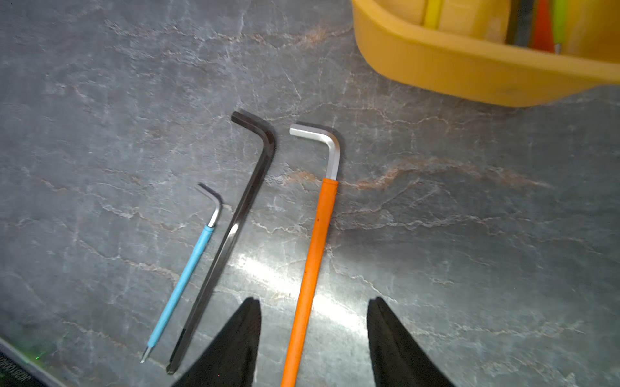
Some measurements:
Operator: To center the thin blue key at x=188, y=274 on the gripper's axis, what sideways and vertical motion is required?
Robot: Left by 0.10 m and down by 0.05 m
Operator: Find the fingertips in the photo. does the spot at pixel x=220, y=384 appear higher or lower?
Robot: Lower
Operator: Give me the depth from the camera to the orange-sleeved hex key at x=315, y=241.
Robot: 0.16 m
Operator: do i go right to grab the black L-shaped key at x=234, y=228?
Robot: No
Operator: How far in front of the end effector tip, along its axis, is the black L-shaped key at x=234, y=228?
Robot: 0.08 m
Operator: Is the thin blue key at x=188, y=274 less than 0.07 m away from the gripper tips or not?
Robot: No
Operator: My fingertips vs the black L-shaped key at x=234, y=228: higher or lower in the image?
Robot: Lower
